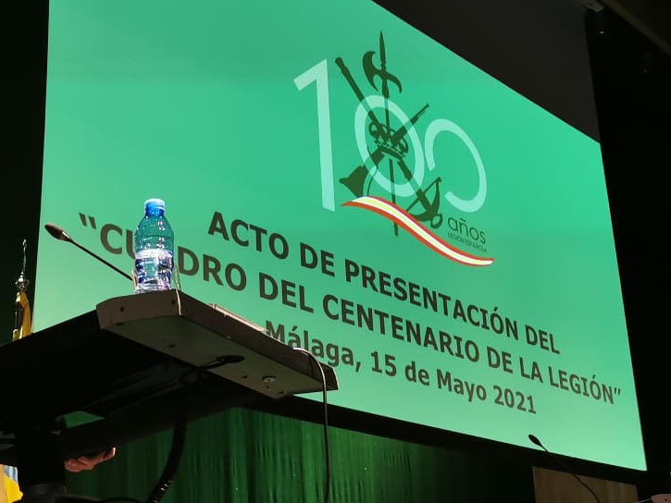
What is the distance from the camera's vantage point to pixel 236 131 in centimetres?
331

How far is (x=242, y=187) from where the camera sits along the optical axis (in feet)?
10.6

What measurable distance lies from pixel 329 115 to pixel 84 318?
2461 mm

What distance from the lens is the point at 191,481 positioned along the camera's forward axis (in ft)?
11.9

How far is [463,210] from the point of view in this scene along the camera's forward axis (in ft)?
13.4

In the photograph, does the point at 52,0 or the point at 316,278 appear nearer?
the point at 52,0

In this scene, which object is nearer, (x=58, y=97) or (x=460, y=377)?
(x=58, y=97)

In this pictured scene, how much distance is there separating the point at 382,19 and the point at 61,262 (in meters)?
1.85

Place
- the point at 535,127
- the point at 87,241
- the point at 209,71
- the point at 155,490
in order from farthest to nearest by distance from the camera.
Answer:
the point at 535,127
the point at 209,71
the point at 87,241
the point at 155,490

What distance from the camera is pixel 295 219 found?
11.1 feet

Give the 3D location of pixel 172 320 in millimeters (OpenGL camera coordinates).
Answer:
(-177, -75, -1306)

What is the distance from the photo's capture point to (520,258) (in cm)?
428

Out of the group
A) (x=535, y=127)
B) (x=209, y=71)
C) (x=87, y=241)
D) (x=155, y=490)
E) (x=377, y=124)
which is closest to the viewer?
(x=155, y=490)

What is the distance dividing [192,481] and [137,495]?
23cm

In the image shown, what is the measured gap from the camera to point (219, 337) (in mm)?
1377

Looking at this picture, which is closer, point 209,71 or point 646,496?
point 209,71

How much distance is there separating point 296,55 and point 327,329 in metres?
0.88

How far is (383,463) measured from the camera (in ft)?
14.7

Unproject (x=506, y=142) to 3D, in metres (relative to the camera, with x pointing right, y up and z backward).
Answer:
(0.63, 0.40, -4.49)

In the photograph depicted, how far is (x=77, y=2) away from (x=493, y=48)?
2.44 m

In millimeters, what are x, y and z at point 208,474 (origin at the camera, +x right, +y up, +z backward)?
(-387, -679, -3670)

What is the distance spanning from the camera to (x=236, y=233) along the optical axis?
124 inches

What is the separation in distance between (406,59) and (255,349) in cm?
284
